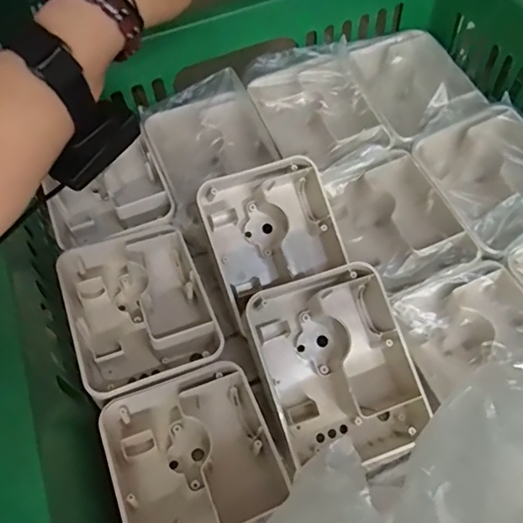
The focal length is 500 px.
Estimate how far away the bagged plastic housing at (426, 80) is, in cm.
49.5
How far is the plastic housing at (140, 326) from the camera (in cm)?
38.5
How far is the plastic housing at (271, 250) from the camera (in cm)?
43.0
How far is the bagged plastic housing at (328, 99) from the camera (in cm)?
47.7
